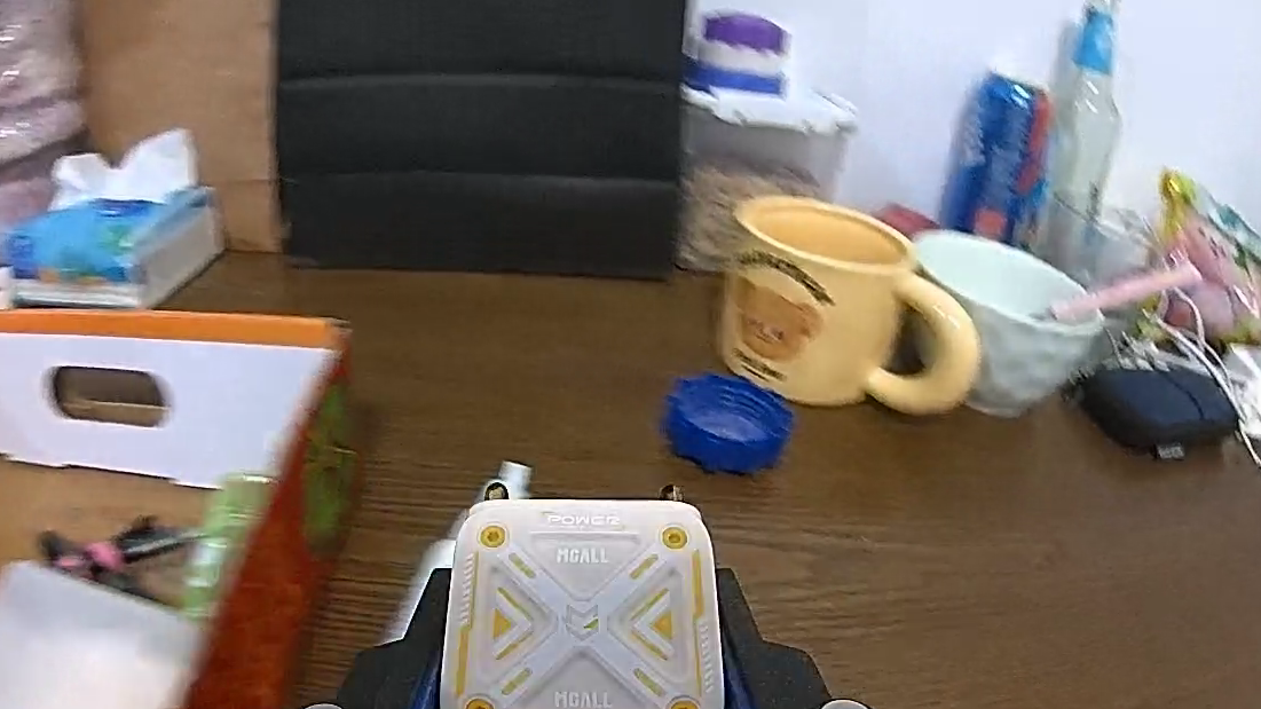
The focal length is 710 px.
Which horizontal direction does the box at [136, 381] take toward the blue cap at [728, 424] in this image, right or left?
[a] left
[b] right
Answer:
[b]
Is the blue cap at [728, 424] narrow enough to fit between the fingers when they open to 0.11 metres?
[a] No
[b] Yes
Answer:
[b]
